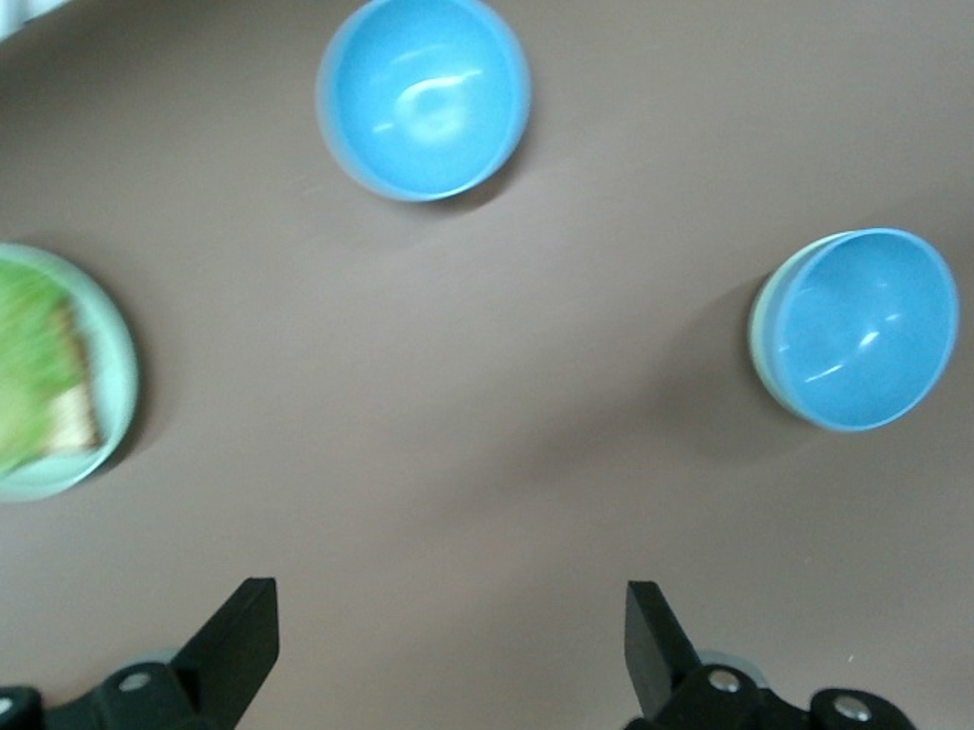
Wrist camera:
What's the approach-axis offset to the green plate located at (113, 365) from the fingertips? -> ~318 millimetres.
Can you tell me the distance from the gripper's fingers to the blue bowl located at (423, 84)? -> ~384 millimetres.
Tell me the up/down offset of the green plate located at (113, 365) relative to the end effector's line of sight in the wrist image. -> Up: 39 millimetres.
The green plate located at (113, 365) - right of the hand or not? (Y/N) -> N.
